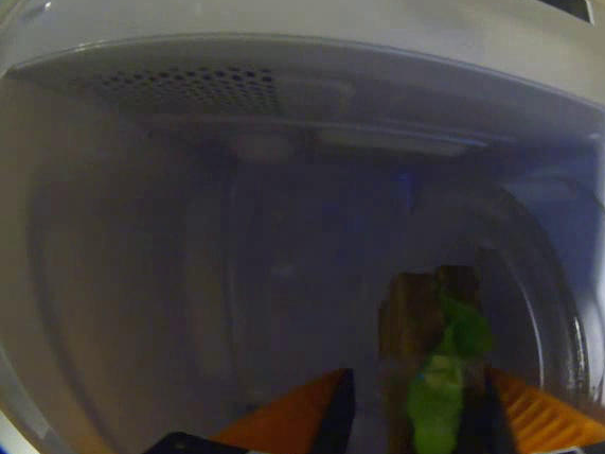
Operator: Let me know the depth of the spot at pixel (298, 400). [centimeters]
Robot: 11.1 cm
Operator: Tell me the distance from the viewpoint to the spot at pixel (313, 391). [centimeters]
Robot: 11.7 cm
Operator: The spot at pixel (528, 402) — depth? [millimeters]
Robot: 81 mm
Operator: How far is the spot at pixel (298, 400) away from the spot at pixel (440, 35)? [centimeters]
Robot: 12.9 cm
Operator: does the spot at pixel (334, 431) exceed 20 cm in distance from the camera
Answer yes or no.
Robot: no
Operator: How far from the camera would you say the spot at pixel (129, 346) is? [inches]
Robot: 5.7 in
